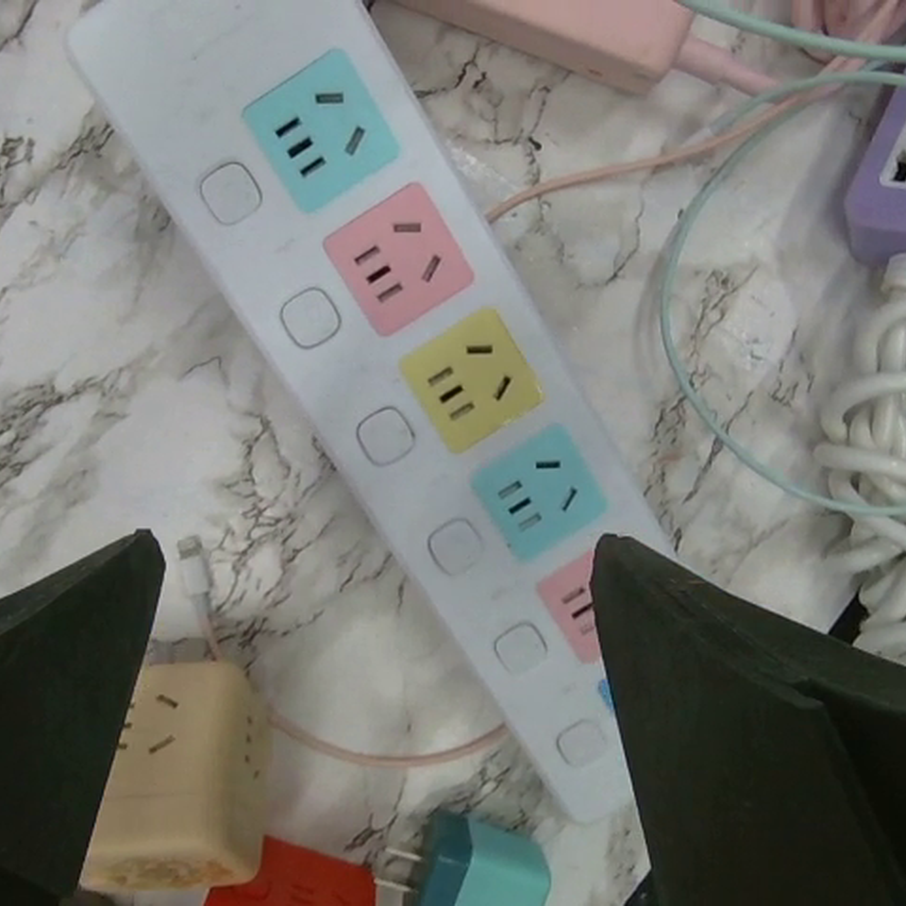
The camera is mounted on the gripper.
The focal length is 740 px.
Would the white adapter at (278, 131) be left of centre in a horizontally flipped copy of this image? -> no
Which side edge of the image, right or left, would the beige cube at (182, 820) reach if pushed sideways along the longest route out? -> right
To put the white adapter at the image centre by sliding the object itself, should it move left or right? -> right
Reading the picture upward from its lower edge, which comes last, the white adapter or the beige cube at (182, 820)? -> the white adapter
